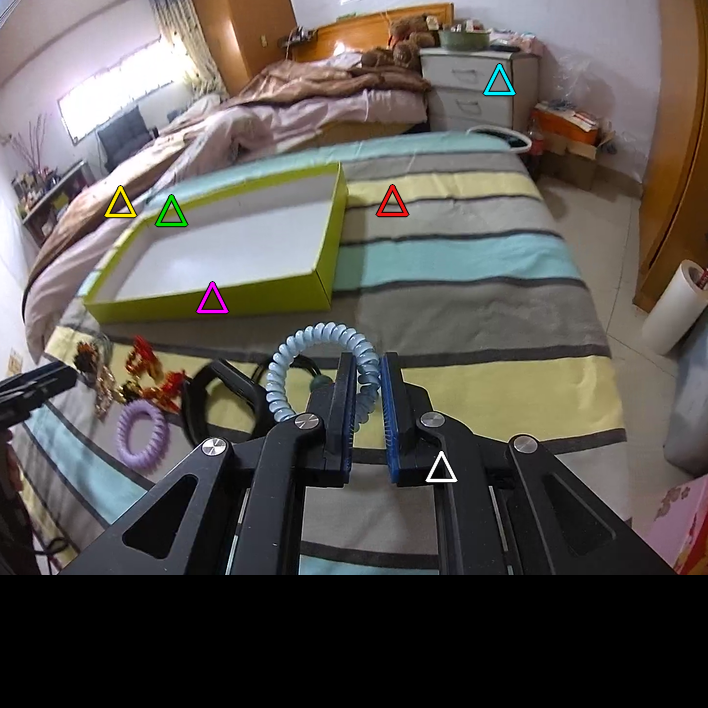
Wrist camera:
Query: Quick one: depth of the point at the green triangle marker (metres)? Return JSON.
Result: {"estimate_m": 0.312}
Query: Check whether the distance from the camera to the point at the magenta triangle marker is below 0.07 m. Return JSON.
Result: {"estimate": false}
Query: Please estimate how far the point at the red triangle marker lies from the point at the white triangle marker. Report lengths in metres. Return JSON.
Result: {"estimate_m": 0.235}
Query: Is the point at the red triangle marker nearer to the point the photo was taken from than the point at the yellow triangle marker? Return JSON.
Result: {"estimate": true}
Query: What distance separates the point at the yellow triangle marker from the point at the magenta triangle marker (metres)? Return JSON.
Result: {"estimate_m": 0.838}
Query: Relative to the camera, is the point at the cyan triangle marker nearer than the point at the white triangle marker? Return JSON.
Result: {"estimate": false}
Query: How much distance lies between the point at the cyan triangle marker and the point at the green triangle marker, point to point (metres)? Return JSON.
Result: {"estimate_m": 1.099}
